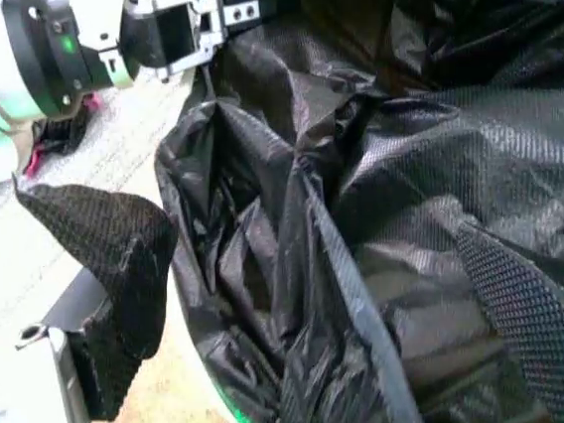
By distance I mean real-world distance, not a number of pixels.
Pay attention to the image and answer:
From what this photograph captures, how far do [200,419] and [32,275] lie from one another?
497 millimetres

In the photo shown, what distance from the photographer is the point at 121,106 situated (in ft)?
3.161

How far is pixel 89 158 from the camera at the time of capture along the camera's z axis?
0.876m

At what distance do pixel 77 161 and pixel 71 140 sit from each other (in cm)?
4.9

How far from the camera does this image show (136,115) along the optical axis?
0.935 m

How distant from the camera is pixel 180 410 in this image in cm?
54.7

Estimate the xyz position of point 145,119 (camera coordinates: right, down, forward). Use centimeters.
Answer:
(-39.3, -19.8, 92.4)

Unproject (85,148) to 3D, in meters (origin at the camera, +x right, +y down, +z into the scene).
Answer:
(-0.554, -0.133, 0.899)

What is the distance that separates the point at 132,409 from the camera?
0.557m

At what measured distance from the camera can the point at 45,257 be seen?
0.740 m

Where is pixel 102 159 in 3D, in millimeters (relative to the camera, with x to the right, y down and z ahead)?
(-489, -107, 871)

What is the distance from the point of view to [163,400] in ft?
1.833

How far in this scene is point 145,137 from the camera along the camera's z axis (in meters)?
0.888

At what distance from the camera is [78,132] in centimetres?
90.5
